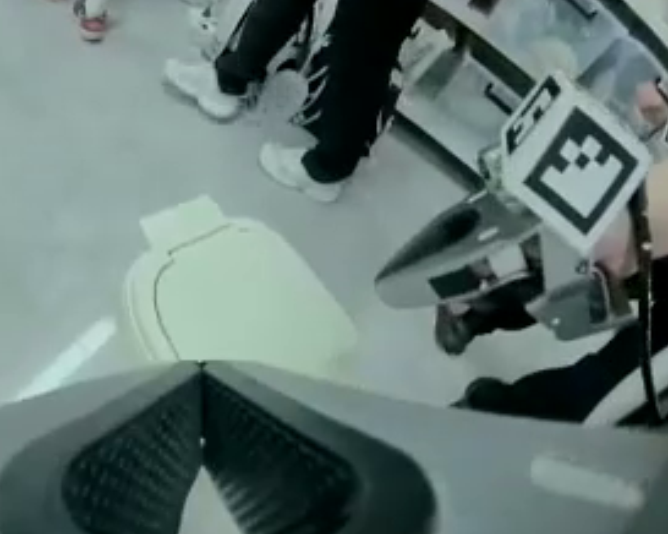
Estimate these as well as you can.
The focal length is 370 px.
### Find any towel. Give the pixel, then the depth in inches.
I can't spot any towel.

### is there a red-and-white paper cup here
nope

### Give me the direct distance from the point at x=160, y=86 to the point at x=194, y=77. In inches, please. Answer in a sentence.
Measured point to point, the point at x=160, y=86 and the point at x=194, y=77 are 5.2 inches apart.

### At which pixel can you see any bin, and how far away, in inches?
x=226, y=292, 14.6 inches

### How far into the scene is the point at x=8, y=238, counting from the camera in inches? Answer in a sentence.
From where the picture was taken, the point at x=8, y=238 is about 21.7 inches away.

